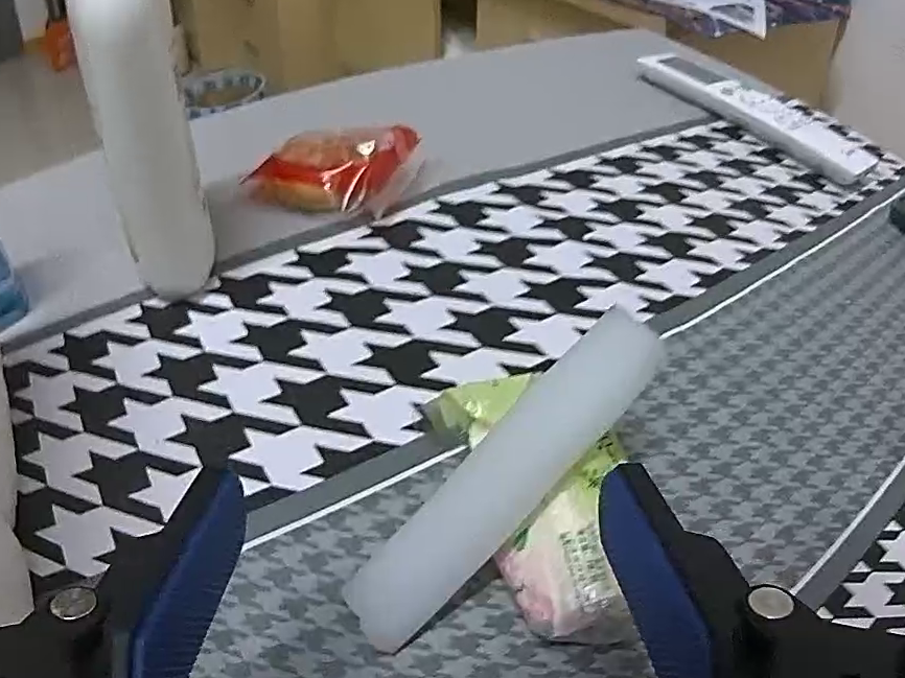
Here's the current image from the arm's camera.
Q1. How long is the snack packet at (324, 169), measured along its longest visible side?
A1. Approximately 3.3 in

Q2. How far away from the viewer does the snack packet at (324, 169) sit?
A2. Approximately 11.4 in

